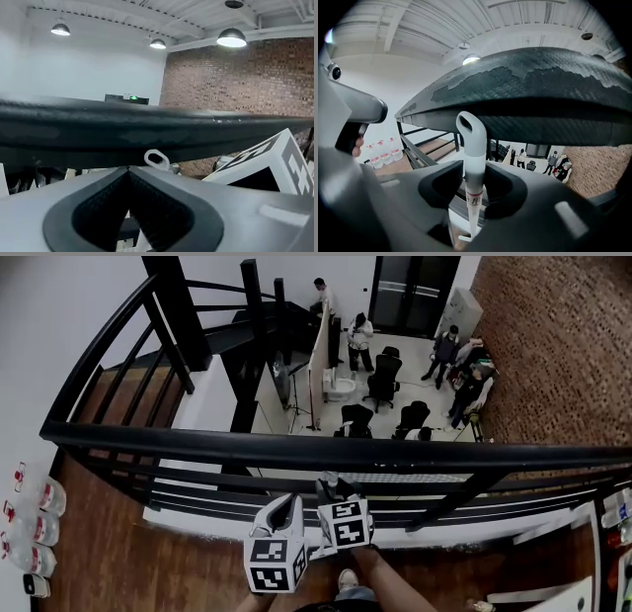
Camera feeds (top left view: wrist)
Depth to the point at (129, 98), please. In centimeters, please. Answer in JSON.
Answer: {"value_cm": 566.5}
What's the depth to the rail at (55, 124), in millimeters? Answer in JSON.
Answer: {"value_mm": 119}
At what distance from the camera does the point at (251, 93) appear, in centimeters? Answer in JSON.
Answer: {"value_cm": 321.6}
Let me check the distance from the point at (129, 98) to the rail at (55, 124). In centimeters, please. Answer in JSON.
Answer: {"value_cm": 572.5}
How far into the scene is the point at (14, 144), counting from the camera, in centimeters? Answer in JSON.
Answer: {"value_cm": 10.7}
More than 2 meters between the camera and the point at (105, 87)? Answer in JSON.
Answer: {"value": true}
